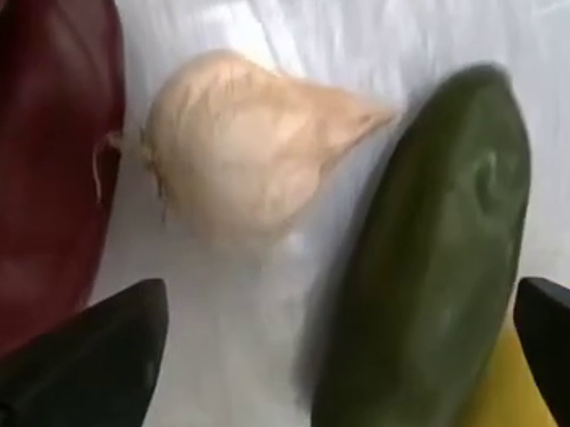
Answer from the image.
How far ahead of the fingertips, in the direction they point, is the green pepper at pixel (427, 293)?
About 3.4 cm
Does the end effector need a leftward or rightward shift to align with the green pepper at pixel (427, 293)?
Right
